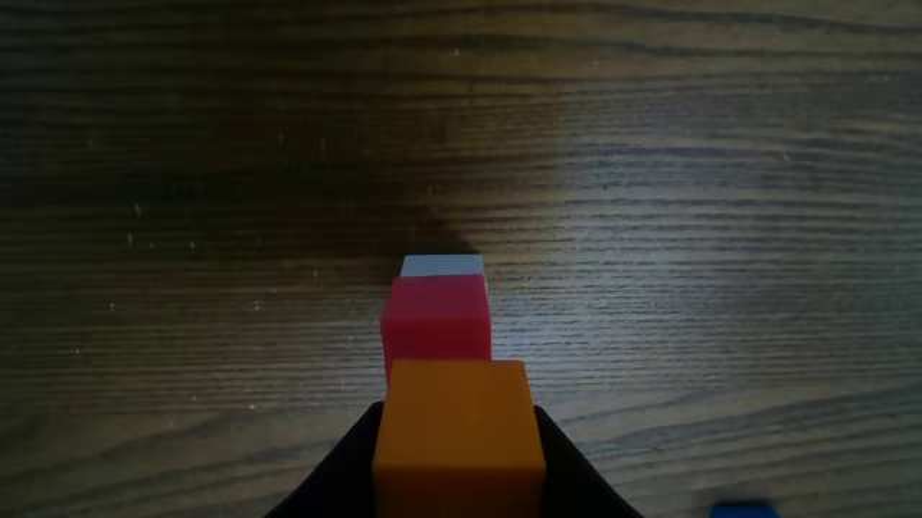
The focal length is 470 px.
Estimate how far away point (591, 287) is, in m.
0.162
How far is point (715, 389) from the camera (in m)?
0.175
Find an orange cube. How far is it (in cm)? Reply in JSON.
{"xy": [460, 441], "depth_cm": 7.3}
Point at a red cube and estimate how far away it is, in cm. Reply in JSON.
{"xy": [437, 324], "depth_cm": 11.0}
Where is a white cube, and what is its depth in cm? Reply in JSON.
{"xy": [442, 265], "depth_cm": 14.2}
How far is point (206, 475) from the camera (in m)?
0.185
